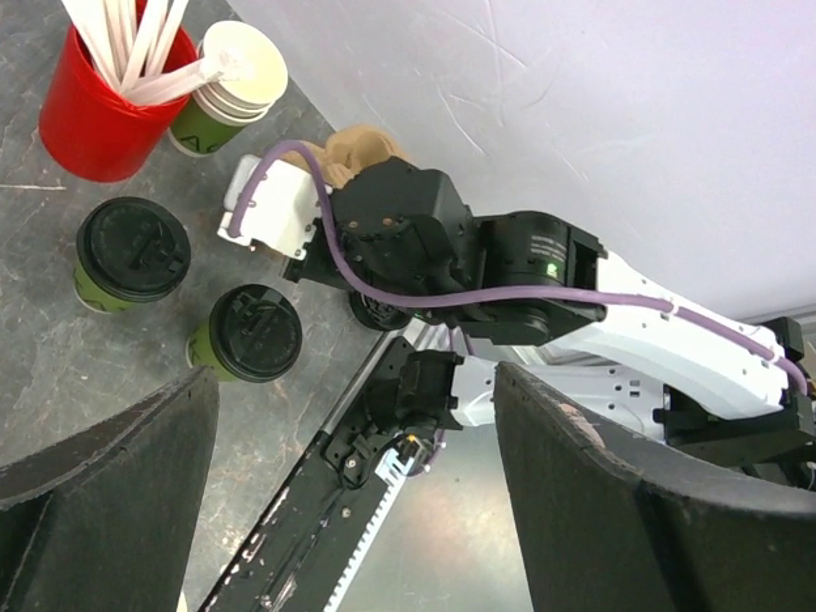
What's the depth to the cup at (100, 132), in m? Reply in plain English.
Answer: Somewhere near 0.494 metres.
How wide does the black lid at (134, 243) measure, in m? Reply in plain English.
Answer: About 0.087 metres across.
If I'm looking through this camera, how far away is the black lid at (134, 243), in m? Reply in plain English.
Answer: 0.459 metres from the camera.
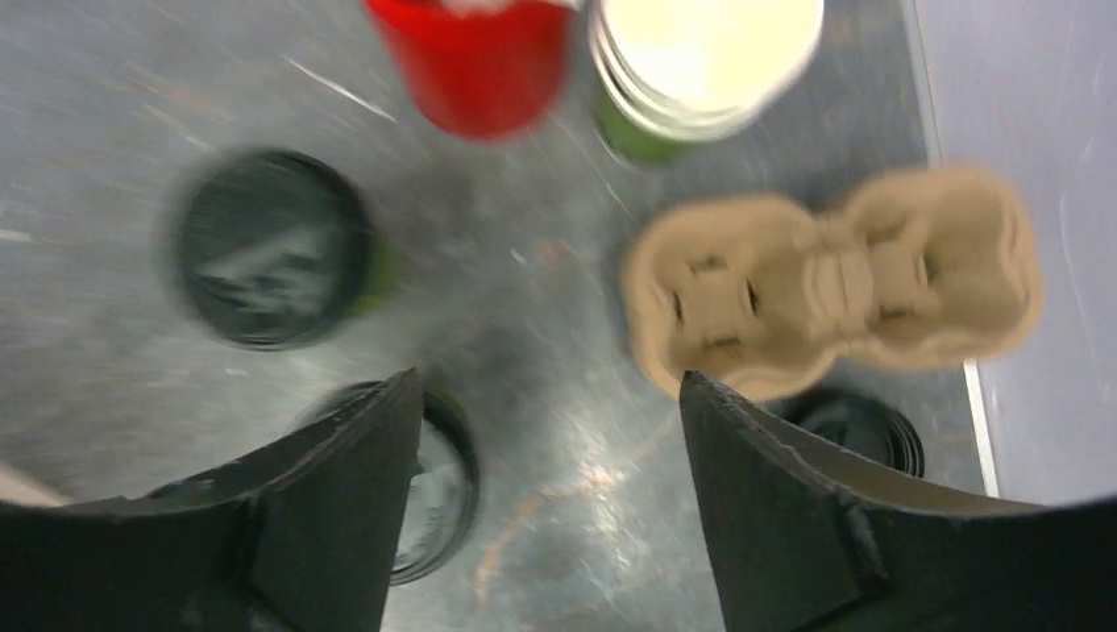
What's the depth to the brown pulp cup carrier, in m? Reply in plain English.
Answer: Somewhere near 0.315 metres.
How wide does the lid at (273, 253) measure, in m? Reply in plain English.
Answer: About 0.079 metres across.
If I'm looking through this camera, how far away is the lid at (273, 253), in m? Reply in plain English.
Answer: 0.236 metres from the camera.
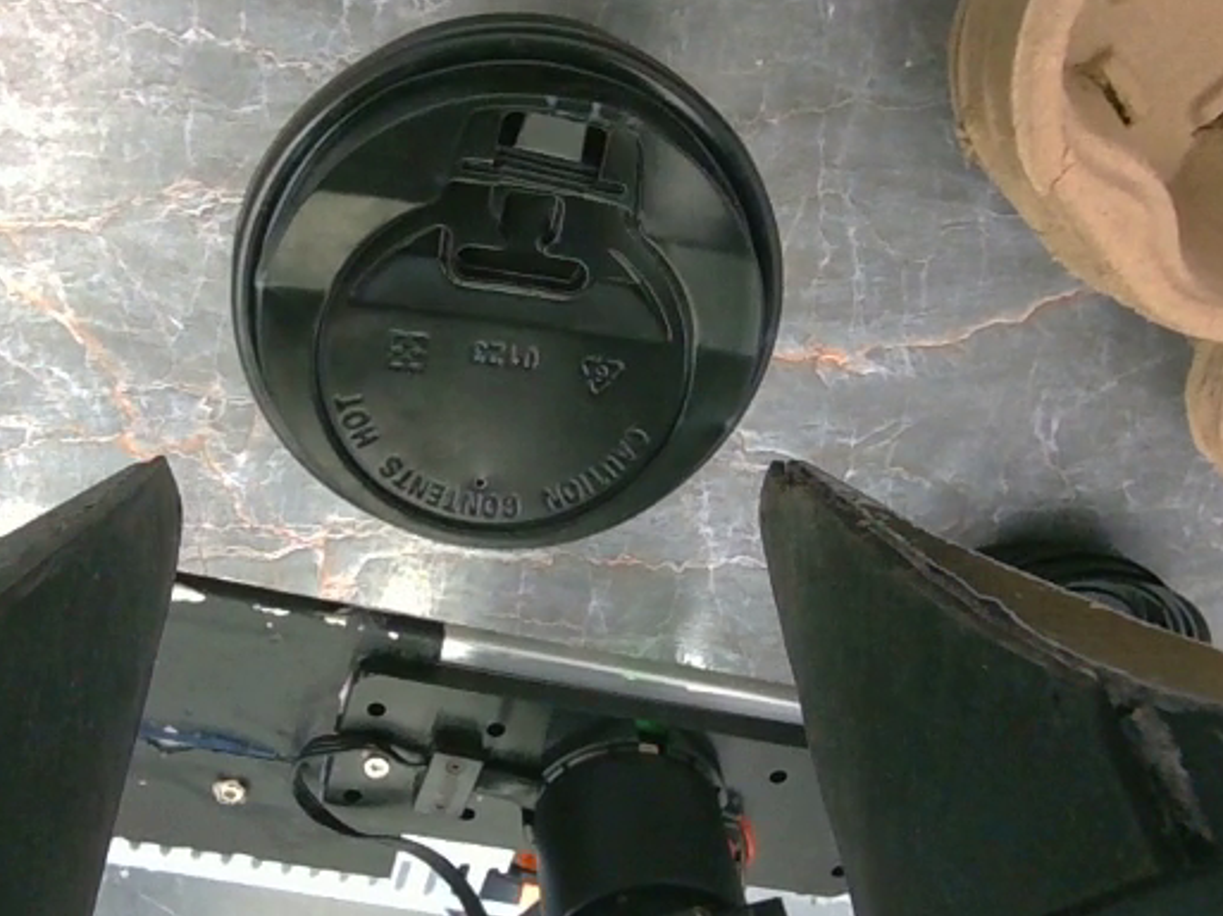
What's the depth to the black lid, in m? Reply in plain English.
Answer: Somewhere near 0.156 metres.
